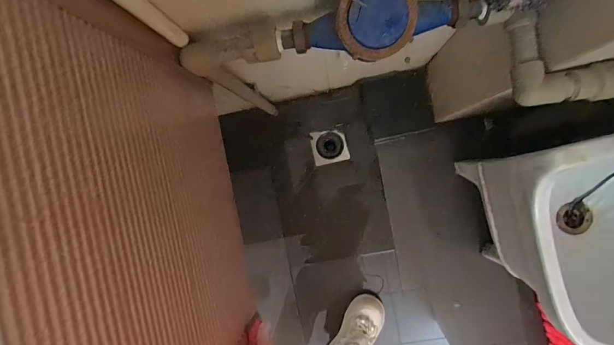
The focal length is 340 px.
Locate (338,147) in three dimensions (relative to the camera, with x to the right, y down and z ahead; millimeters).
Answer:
(87, -68, 925)

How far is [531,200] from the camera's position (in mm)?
501

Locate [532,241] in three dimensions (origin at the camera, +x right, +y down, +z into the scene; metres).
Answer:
(0.348, 0.106, 0.520)

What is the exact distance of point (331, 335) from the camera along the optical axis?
0.962 meters

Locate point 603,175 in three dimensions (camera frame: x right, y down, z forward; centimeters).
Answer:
(57.1, 0.6, 65.0)

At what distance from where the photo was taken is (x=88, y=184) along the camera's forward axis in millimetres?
382

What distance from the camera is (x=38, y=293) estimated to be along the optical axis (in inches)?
13.11

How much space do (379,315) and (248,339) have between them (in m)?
0.503

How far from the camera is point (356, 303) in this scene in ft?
2.927

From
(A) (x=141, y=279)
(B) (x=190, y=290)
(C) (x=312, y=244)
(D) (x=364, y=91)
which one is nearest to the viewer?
(A) (x=141, y=279)

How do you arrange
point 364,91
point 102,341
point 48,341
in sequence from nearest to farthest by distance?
point 48,341, point 102,341, point 364,91

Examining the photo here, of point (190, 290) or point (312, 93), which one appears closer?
point (190, 290)

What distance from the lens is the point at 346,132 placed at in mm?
919

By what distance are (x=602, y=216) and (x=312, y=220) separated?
0.648m

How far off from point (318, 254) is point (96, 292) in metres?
0.652

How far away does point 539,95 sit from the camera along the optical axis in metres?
0.386

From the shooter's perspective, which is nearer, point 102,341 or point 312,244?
point 102,341

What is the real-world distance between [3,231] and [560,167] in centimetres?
62.4

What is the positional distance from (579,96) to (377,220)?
0.611m

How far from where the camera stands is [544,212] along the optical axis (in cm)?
49.4

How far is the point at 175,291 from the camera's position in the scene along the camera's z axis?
45.3 cm

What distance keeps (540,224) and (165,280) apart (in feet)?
1.767
